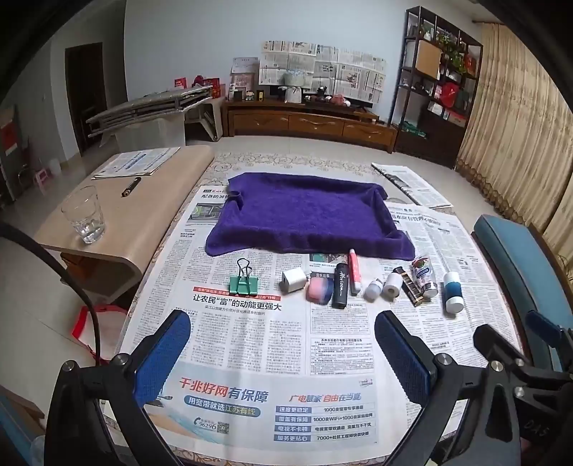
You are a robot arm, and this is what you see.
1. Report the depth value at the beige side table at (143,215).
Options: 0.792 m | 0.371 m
0.371 m
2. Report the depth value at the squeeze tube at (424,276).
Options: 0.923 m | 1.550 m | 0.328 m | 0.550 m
0.328 m
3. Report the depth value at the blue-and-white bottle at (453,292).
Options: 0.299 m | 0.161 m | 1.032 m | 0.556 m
0.299 m
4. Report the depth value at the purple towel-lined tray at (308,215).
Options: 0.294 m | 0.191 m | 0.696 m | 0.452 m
0.452 m
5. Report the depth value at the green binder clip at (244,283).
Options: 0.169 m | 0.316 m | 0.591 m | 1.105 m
0.316 m
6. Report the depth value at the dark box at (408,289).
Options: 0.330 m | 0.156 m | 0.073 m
0.330 m
